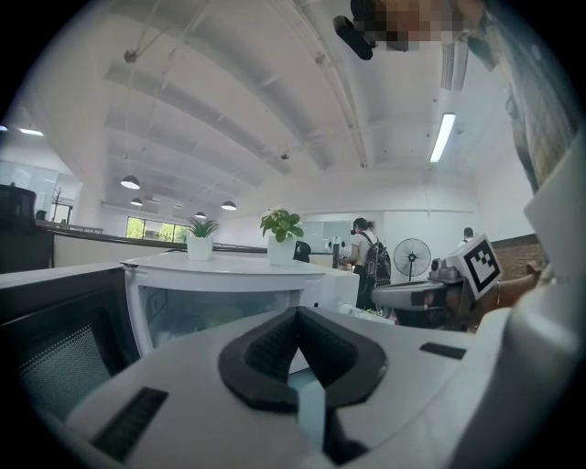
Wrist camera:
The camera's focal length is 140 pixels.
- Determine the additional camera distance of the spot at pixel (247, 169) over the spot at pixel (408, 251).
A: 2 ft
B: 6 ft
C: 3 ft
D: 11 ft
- B
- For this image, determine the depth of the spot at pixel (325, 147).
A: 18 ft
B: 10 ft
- B
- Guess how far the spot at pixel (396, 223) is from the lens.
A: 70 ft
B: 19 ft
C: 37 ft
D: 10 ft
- D
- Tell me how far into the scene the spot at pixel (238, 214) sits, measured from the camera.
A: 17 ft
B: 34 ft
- A
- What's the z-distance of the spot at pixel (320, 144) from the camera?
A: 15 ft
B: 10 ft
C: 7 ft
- B
